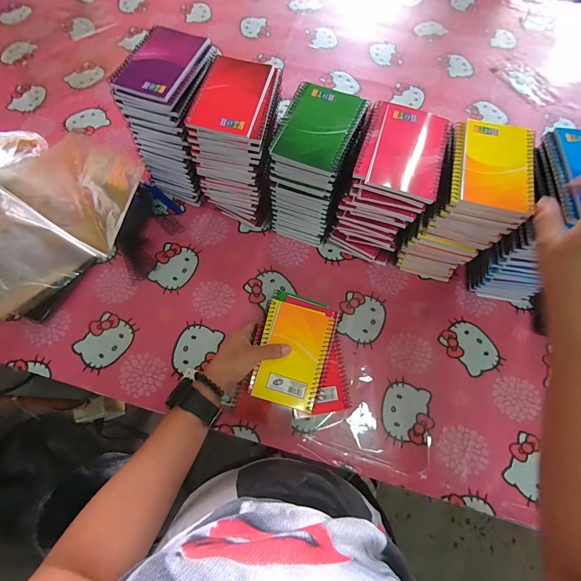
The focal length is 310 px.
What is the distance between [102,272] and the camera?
52.1 cm

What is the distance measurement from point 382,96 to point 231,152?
0.46m

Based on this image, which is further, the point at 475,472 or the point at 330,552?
the point at 475,472

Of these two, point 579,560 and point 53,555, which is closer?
point 579,560

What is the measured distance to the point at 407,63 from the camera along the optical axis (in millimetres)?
721

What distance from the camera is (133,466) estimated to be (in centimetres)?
33.5

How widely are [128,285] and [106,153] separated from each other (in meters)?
0.26

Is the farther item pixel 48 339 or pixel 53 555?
pixel 48 339

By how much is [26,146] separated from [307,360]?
25.47 inches

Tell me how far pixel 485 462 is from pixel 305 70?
32.25 inches

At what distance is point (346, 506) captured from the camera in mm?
333

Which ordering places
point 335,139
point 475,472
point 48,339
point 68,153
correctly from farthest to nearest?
point 68,153 > point 48,339 > point 475,472 > point 335,139

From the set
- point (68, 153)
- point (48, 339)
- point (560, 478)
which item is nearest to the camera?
point (560, 478)

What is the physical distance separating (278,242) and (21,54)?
0.76 m

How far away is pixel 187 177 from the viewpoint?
51.4 cm

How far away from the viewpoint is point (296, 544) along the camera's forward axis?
0.716 feet

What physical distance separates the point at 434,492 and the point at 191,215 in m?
0.57

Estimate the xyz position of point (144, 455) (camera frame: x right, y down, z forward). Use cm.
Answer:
(-15.8, 17.9, 34.0)

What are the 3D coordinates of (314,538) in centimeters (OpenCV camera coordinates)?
(1.7, 18.2, 23.0)

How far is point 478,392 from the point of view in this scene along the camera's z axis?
0.47 metres

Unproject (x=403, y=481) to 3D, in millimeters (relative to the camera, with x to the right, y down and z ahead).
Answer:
(152, 258, 425)

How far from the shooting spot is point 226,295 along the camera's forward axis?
1.683ft

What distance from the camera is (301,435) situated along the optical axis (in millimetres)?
440
